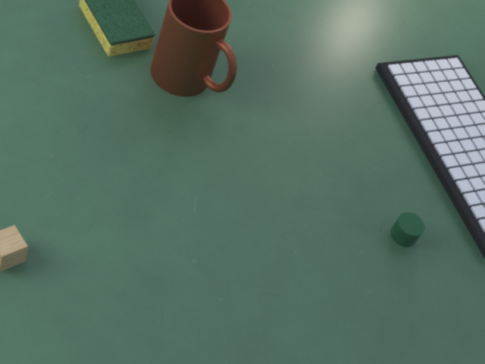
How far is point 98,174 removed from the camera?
102.4 cm

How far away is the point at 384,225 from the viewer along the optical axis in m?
1.089

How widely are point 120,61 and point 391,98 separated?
0.351 meters

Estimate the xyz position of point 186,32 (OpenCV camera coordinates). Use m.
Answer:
(-0.061, -0.165, 1.048)

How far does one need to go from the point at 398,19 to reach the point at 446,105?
0.170 metres

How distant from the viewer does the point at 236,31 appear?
1.220 m

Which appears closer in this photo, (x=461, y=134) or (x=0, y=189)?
(x=0, y=189)

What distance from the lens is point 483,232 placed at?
1.105 m

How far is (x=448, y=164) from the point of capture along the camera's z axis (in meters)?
1.153

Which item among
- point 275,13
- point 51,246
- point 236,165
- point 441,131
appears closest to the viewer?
point 51,246

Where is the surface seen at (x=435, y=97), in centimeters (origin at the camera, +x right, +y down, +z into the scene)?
(24.7, -10.8, 122.0)

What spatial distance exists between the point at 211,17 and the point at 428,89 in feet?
1.011

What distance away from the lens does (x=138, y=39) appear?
113.3cm

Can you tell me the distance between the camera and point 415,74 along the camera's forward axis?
4.056 feet

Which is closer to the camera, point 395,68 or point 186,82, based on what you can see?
point 186,82

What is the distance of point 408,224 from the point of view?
1.069 metres

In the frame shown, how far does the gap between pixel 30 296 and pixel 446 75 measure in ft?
2.073
